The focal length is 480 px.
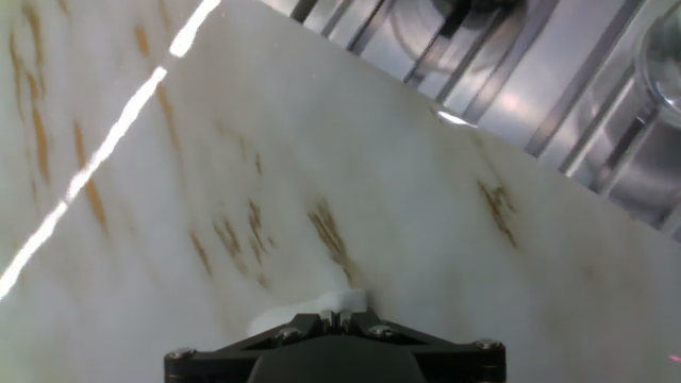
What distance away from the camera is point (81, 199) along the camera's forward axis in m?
0.295

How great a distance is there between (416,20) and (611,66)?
113 millimetres

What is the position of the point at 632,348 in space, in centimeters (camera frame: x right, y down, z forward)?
(15.5, 8.6, 25.9)

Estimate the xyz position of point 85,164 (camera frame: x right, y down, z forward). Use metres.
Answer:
(-0.158, -0.014, 0.296)

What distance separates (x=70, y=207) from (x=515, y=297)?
268 mm

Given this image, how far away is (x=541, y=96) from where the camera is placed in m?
0.275

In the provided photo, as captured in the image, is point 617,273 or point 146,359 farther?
point 146,359

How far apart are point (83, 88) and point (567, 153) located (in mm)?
291

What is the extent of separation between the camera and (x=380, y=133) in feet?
0.920

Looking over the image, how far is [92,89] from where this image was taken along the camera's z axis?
29.9 centimetres

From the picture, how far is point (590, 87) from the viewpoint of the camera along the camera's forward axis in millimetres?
273

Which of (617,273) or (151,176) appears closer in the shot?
(617,273)

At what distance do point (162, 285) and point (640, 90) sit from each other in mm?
296

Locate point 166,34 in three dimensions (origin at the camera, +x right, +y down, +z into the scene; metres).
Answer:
(-0.109, -0.094, 0.297)

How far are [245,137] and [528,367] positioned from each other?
8.12 inches

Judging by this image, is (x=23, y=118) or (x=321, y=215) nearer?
(x=321, y=215)

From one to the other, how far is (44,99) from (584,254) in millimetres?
334

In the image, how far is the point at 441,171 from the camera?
275 mm

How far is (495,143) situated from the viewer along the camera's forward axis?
0.898ft

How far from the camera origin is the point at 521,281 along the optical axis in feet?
0.876

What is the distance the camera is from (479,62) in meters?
0.280
